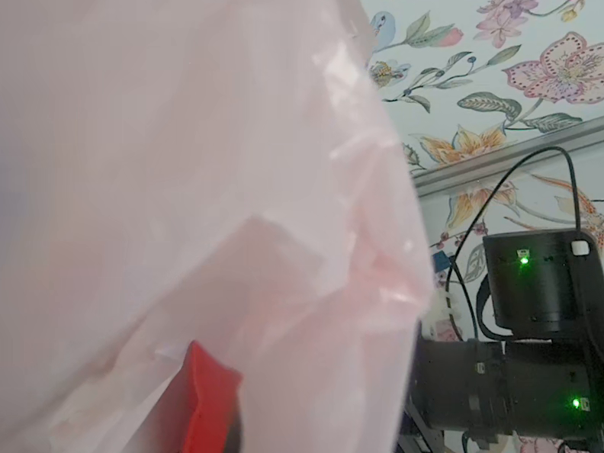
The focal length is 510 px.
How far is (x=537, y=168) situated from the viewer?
907mm

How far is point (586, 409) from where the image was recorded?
1.076 ft

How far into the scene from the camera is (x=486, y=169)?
3.074 feet

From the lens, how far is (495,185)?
0.937m

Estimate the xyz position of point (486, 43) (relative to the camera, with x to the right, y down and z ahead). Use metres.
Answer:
(0.255, -0.242, 0.713)

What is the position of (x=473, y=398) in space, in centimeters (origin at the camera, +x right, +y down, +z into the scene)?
(10.7, 9.9, 35.4)

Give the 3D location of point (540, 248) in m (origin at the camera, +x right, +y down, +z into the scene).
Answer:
(0.145, 0.010, 0.334)

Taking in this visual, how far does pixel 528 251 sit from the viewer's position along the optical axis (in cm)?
33.6

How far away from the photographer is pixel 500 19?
0.673m

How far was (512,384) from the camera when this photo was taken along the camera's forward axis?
34.6 centimetres

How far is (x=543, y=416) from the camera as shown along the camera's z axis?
1.102ft

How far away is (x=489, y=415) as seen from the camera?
34.9cm
